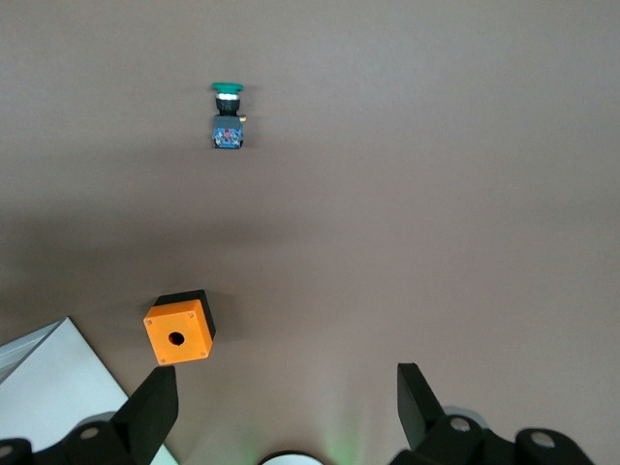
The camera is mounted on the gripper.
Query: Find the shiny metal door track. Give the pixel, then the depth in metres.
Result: Not in view.
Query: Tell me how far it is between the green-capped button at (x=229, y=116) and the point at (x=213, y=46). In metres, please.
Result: 0.087 meters.
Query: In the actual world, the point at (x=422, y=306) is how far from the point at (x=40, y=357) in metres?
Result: 0.544 meters.
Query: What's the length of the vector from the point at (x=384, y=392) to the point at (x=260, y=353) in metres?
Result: 0.230 meters.
